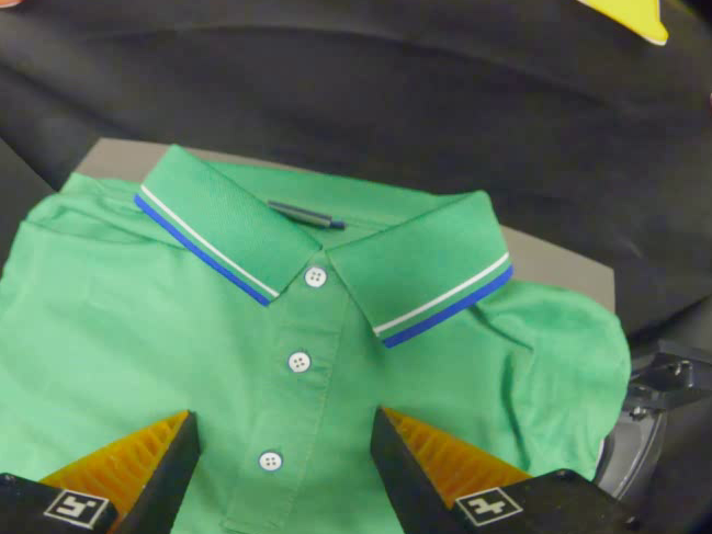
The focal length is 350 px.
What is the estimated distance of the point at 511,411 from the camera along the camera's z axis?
139 mm

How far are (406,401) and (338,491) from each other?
0.053 meters

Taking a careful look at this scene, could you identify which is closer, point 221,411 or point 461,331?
point 221,411

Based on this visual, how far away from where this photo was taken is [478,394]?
0.469 ft

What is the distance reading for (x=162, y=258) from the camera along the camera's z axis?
15.2 centimetres

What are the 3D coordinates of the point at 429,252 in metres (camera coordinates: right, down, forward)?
(0.028, -0.006, 0.133)

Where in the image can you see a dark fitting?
[648, 418]

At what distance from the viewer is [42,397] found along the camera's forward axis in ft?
0.365

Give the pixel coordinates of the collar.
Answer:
[336,249]

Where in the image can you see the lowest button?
(270, 461)

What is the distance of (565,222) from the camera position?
29.24 inches

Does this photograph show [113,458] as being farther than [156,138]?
No

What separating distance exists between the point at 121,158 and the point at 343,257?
0.579ft

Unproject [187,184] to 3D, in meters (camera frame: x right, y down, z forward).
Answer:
(-0.069, -0.041, 0.132)

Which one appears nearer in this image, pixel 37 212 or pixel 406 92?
pixel 37 212

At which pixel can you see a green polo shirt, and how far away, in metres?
(127, 332), 0.135 metres

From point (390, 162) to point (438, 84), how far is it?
23.8cm

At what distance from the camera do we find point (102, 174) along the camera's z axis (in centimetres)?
18.1

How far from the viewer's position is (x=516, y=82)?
0.397m

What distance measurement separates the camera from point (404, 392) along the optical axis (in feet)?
0.462

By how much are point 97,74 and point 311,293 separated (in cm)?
64.6
